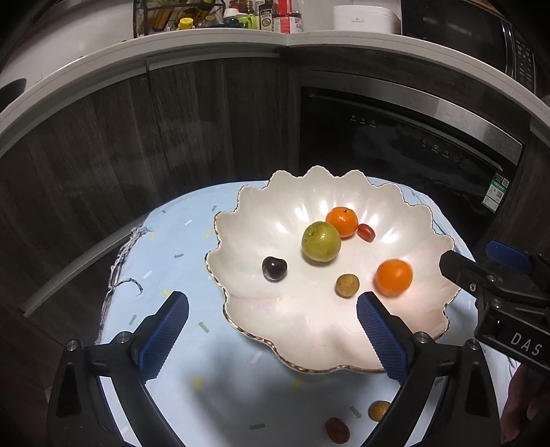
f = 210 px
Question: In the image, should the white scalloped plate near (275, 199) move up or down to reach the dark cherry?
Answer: down

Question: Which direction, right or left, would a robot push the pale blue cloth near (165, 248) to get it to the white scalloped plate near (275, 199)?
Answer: right

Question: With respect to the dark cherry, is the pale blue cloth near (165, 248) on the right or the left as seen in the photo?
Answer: left

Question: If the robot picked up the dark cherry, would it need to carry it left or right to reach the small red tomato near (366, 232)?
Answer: right

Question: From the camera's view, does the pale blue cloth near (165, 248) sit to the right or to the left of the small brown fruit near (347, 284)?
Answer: left

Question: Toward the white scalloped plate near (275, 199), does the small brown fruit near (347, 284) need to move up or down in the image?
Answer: up

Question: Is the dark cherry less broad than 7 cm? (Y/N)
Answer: Y

